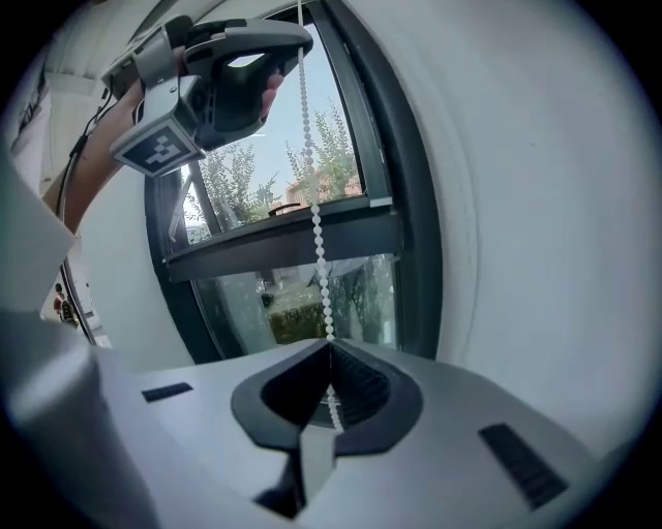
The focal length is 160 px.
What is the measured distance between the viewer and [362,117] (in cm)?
18.6

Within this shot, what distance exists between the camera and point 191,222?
505mm

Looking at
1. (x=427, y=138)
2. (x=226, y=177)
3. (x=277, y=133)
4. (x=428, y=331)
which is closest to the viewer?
(x=427, y=138)

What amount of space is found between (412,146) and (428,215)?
0.088m

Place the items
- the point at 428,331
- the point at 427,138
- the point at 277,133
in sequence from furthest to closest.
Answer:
the point at 277,133
the point at 428,331
the point at 427,138

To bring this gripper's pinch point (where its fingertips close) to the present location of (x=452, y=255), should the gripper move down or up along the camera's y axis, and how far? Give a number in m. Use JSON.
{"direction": "up", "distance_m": 0.060}

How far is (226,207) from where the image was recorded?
0.544 metres

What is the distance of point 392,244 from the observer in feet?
0.771

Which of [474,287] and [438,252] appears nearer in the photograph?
[474,287]

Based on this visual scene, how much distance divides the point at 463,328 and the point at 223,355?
81.7 centimetres

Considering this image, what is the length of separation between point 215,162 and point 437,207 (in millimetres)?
746

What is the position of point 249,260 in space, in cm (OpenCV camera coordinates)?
(-16.8, -0.1, 30.1)

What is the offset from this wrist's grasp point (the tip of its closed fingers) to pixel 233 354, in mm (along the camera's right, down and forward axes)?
(-440, 374, 475)

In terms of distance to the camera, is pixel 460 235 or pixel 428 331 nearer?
pixel 460 235

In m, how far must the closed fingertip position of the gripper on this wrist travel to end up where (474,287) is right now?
0.145

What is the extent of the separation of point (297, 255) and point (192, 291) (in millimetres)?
541

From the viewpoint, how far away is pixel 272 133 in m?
0.405

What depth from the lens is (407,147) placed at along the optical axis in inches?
6.06

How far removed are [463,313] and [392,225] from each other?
0.154 meters

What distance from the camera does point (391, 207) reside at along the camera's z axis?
8.67 inches

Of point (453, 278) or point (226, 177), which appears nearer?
point (453, 278)

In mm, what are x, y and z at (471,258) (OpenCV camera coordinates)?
(132, -3, 118)

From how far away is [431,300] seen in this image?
18.3 cm

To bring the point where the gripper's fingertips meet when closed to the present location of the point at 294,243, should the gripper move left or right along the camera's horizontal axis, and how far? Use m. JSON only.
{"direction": "left", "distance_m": 0.058}

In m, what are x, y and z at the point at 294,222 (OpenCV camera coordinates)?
(-0.061, -0.064, 0.249)

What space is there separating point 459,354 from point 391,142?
11.18 inches

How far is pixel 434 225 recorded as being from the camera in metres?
0.167
